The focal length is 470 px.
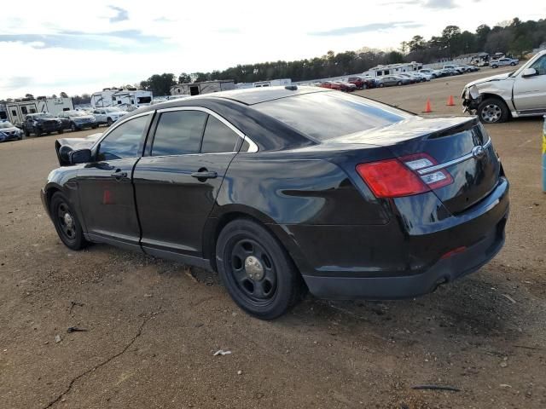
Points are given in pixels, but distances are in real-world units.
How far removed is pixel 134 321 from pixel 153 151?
1.46 metres

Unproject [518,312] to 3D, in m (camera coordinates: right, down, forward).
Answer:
(1.70, 0.75, 3.26)

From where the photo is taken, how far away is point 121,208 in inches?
174

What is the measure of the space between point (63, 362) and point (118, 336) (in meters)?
0.41

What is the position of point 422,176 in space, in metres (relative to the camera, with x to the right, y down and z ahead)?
(0.87, -0.16, 2.74)

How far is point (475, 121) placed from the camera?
3.37 meters

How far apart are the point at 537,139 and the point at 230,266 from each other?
8.39 m

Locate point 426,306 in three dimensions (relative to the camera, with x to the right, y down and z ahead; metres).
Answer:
(1.13, 0.75, 3.46)

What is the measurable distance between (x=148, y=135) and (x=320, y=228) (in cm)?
207

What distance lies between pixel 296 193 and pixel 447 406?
4.77 feet

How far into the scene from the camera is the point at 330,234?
2.90 metres

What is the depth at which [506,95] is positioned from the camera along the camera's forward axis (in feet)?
37.7

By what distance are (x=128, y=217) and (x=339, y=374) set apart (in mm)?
2515

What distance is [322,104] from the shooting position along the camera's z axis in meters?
3.93

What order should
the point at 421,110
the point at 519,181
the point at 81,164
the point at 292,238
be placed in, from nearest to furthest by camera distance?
1. the point at 292,238
2. the point at 81,164
3. the point at 519,181
4. the point at 421,110

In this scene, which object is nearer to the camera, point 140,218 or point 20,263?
point 140,218

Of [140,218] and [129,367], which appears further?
[140,218]

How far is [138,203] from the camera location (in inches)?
165

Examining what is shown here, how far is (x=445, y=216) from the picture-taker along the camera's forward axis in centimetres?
278

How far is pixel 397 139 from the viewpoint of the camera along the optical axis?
2916 millimetres

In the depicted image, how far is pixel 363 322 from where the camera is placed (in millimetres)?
3338

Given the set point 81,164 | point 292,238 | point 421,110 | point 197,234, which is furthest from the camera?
point 421,110

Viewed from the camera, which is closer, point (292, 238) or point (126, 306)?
point (292, 238)
